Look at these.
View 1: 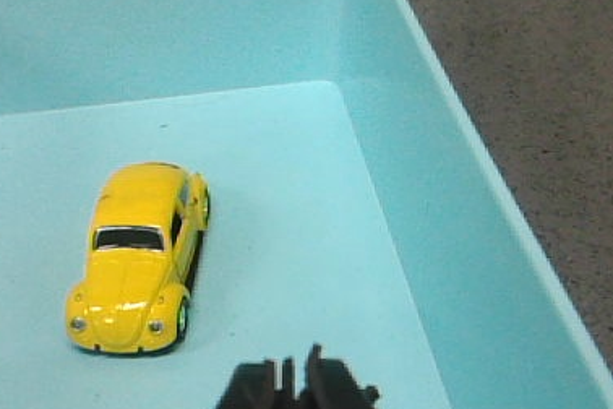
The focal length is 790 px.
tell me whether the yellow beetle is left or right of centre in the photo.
left

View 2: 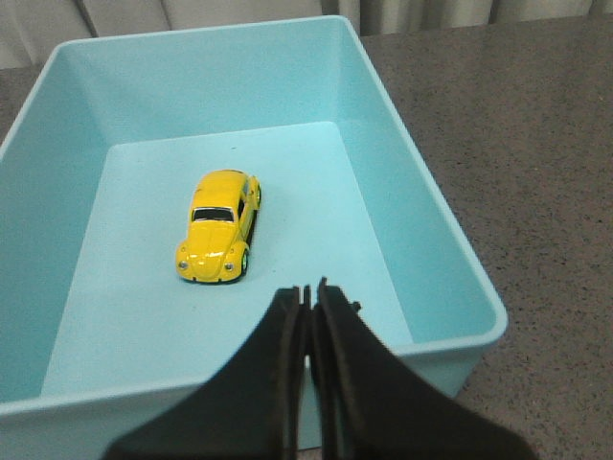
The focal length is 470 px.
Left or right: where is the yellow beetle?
left

